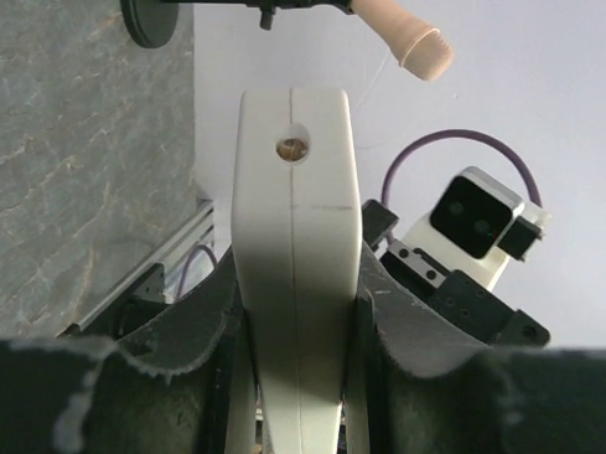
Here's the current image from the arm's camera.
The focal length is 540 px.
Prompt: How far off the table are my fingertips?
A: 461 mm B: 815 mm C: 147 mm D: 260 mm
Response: D

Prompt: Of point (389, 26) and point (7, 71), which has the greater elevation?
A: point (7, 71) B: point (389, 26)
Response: B

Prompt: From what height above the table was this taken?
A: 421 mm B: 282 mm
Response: B

